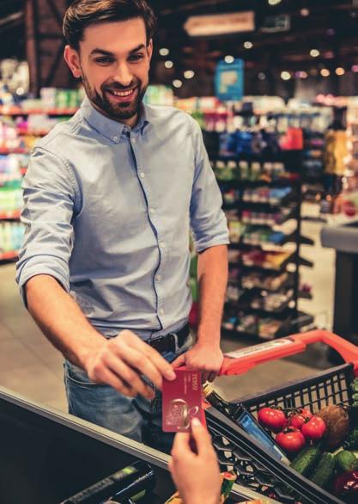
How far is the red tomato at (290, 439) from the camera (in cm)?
161.6
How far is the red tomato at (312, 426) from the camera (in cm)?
163.1
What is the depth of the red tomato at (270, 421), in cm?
167.1
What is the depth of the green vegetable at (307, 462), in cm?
154.0
